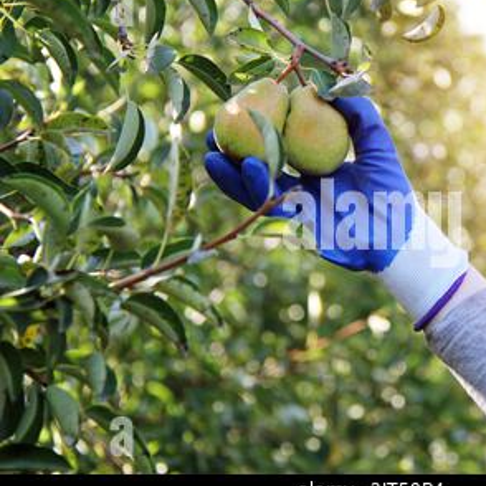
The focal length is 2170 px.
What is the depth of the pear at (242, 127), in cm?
204.8
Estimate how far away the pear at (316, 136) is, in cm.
206.6
